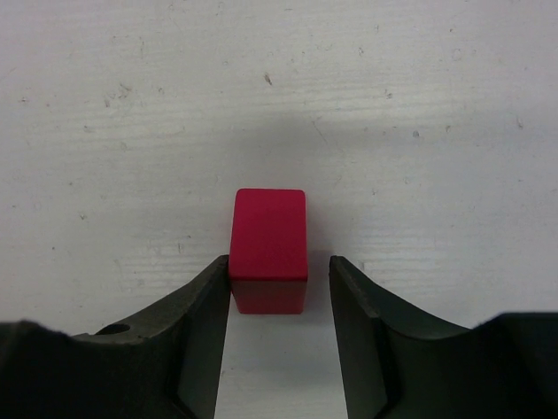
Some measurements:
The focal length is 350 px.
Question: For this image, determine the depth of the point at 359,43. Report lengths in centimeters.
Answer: around 13.1cm

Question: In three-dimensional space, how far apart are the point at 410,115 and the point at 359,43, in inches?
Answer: around 1.4in

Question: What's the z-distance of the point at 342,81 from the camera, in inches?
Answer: around 5.3in

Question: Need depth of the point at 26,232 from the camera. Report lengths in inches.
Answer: around 5.8in

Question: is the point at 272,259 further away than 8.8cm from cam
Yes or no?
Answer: yes

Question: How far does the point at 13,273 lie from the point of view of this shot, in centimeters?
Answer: around 15.1cm

